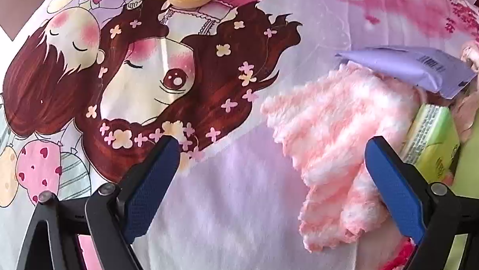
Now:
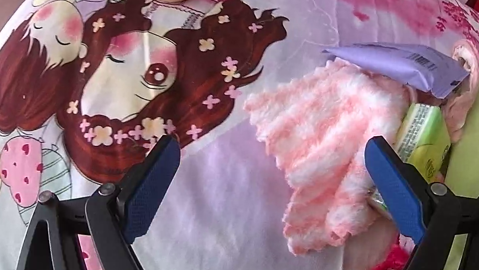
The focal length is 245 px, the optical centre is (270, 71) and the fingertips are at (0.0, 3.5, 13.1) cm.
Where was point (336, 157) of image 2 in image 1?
[349, 157]
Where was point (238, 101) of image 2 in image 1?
[255, 104]
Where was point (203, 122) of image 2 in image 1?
[221, 125]
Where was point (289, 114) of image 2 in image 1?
[305, 116]
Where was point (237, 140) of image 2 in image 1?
[255, 142]
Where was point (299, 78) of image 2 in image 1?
[314, 81]
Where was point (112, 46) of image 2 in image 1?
[130, 52]
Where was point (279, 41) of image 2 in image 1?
[293, 45]
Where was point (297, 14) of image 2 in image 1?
[310, 19]
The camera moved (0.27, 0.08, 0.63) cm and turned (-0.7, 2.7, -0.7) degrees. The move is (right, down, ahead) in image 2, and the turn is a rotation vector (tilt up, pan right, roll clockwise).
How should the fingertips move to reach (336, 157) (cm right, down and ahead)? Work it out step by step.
In image 1: (349, 157)
Lens distortion: too large to triangulate
Depth by eye ~ 11.9 cm
Right of the camera ~ 3.4 cm
Down from the camera ~ 4.5 cm
Offset = (right, down, depth) - fingertips = (3.4, 4.5, 11.9) - (0.0, 3.5, 13.1) = (3.4, 1.0, -1.2) cm
Between the fingers? maybe
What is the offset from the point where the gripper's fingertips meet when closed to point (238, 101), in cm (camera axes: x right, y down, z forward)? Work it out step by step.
In image 1: (255, 104)
Lens distortion: small
Without the rotation = (255, 104) rotated by (0.7, -2.7, 0.7) degrees = (243, 101)
Shift in x = 243 - 238 = 5 px, too small to triangulate
Depth by eye ~ 16.2 cm
Right of the camera = (x - centre x) * depth / focal length = (238 - 270) * 16.2 / 245 = -2.1 cm
Down from the camera = (y - centre y) * depth / focal length = (101 - 71) * 16.2 / 245 = 2.0 cm
Offset = (right, down, depth) - fingertips = (-2.1, 2.0, 16.2) - (0.0, 3.5, 13.1) = (-2.1, -1.5, 3.1) cm
Between the fingers? no
